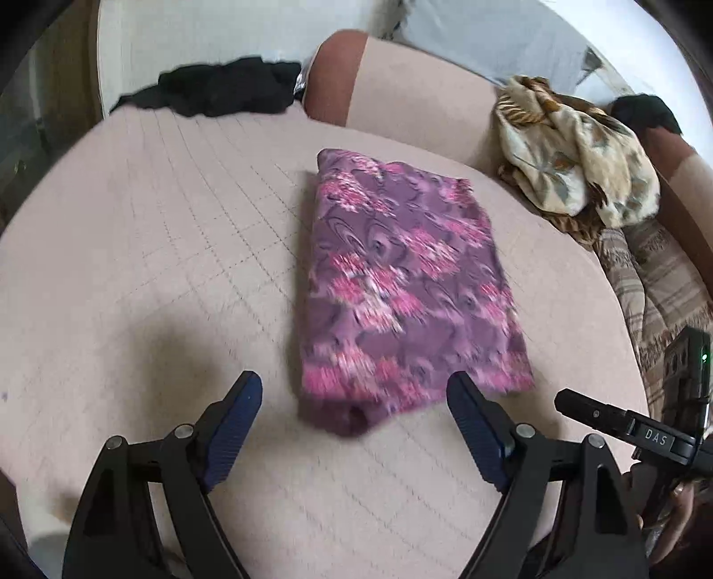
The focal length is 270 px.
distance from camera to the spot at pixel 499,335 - 0.248 m
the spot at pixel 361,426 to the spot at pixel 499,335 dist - 0.165 m
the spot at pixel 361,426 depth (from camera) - 0.183 m
